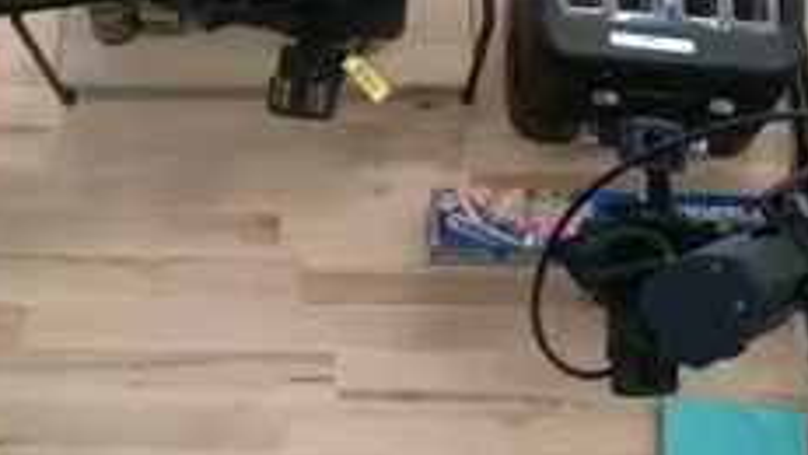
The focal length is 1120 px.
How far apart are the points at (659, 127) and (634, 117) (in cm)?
1.8
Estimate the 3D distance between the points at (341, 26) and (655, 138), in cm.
24.6
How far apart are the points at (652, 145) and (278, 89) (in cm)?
29.9
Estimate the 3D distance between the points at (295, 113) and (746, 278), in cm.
39.3
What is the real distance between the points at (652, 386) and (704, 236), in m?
0.106
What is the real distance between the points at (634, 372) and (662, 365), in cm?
2.3
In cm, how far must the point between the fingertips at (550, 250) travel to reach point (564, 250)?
1.5
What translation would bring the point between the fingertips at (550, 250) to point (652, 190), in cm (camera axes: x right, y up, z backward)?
5.6, 4.9, 6.5
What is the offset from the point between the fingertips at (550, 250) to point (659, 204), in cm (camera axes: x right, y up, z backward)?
5.9, 4.0, 6.9
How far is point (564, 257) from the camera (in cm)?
78.4
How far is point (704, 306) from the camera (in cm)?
60.1
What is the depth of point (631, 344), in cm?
71.3
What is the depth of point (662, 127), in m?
0.734
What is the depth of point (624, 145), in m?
0.731
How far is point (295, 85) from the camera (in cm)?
87.6
